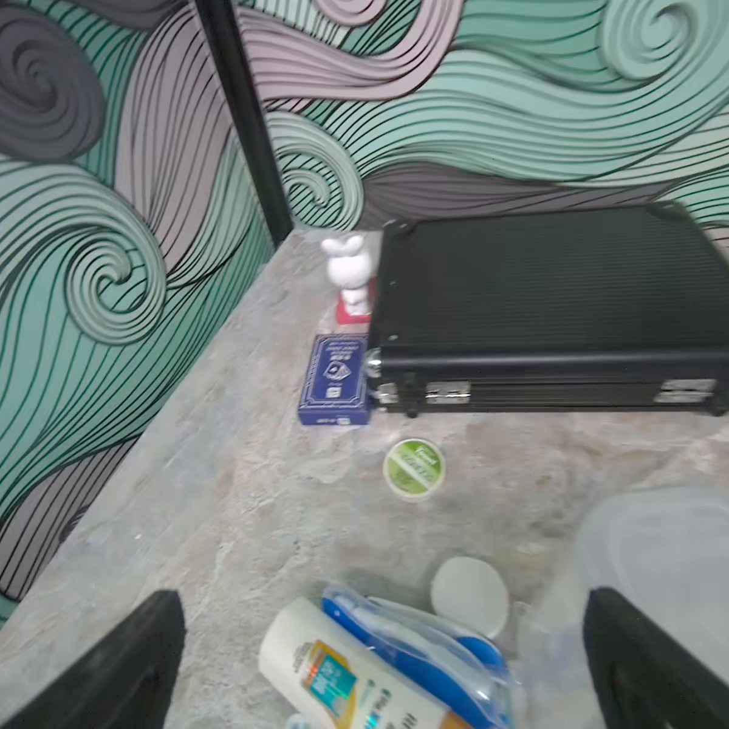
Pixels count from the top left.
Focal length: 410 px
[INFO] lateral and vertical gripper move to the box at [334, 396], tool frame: Left 4 cm; down 9 cm
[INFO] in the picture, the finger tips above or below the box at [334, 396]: Below
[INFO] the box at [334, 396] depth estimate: 35 cm
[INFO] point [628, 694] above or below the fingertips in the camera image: Below
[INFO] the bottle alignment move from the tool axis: Left 2 cm; down 13 cm
